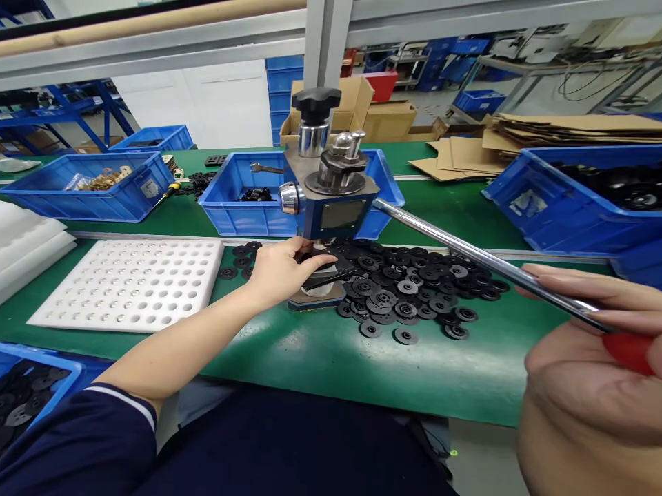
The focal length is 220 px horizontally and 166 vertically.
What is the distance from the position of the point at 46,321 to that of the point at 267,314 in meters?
0.52

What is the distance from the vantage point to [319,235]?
0.824ft

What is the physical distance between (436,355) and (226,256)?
0.53 meters

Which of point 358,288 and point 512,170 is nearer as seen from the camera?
point 358,288

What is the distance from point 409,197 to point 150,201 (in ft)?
3.15

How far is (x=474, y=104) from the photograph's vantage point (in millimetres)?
4297

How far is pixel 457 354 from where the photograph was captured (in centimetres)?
48.0

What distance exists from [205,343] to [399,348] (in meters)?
0.37

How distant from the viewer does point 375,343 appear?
0.46 meters

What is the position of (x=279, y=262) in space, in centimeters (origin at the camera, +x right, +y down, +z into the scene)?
(-6.2, 2.3, 25.9)

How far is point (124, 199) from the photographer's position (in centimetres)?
55.3

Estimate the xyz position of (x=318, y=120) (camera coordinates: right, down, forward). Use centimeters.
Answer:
(-1.4, -17.2, 22.8)

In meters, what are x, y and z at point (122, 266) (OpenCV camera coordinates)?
(-0.548, 0.065, 0.444)

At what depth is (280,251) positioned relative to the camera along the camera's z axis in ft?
0.86

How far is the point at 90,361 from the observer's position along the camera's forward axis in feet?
1.02

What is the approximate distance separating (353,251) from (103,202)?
2.642ft

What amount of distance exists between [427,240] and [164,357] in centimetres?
69.3

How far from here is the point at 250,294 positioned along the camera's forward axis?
0.799 ft

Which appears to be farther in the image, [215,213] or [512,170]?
[512,170]

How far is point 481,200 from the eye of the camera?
36.38 inches
